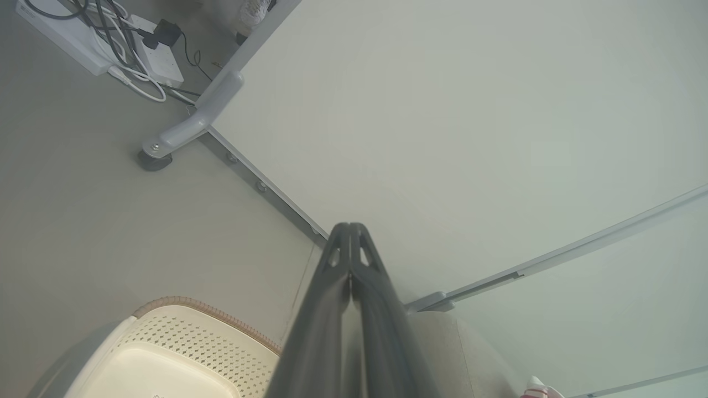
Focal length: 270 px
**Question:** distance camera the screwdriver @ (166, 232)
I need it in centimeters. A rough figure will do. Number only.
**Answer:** not in frame

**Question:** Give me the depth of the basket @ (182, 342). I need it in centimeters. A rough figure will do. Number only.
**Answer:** 38

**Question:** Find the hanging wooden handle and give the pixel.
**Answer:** not visible

